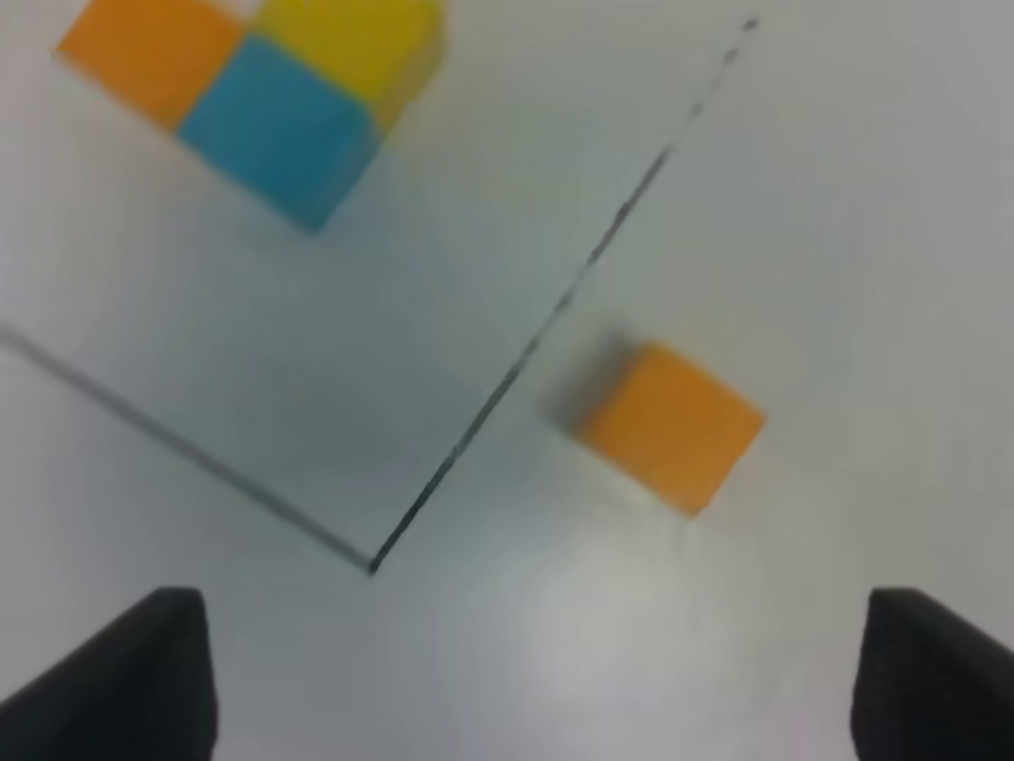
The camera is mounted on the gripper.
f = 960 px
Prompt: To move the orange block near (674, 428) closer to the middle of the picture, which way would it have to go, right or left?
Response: left

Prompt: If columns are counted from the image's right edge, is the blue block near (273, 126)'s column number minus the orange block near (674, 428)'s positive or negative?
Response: positive

